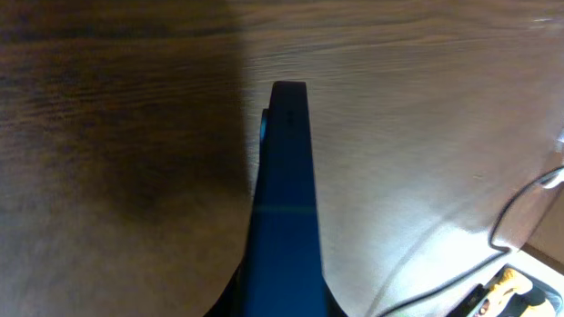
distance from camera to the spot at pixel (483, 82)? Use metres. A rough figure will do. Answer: 0.18
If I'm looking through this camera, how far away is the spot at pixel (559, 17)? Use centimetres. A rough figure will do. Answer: 20
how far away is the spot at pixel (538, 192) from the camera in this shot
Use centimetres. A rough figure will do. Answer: 48
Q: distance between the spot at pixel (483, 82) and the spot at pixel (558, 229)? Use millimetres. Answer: 857
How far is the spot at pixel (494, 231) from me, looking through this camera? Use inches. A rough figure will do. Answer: 16
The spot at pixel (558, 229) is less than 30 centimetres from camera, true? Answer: no
